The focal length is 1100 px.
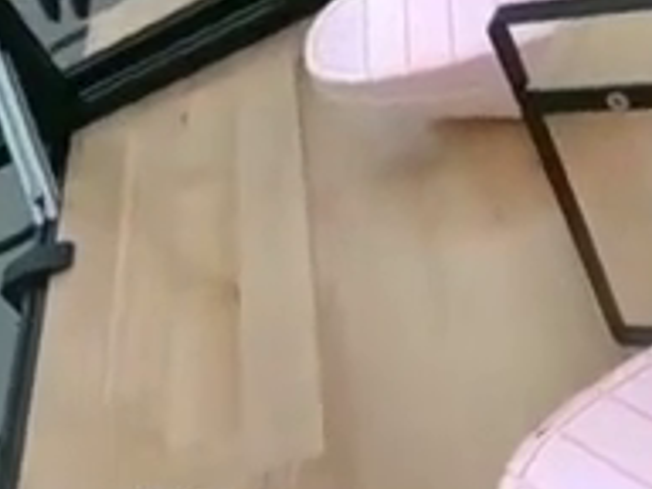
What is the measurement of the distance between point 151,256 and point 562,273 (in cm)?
28.5

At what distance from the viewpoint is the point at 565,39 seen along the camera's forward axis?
440 mm

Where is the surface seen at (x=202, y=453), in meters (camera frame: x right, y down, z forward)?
(-0.068, 0.113, 0.590)

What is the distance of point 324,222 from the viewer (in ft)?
2.251

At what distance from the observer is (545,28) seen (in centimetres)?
44.5

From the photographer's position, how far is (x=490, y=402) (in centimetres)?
53.7

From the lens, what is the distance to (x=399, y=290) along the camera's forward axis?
0.618 metres

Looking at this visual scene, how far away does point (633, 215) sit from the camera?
584 mm

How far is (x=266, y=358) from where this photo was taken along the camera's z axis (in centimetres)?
62.4

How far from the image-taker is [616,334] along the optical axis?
0.534 meters

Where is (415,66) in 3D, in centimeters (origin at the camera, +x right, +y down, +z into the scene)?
(4.5, -9.7, 64.3)

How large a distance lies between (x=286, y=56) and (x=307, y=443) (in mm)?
371

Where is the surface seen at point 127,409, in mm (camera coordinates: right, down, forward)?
(-119, 98, 643)

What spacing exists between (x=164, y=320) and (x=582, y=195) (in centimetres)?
25.2

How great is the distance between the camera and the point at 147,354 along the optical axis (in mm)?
671
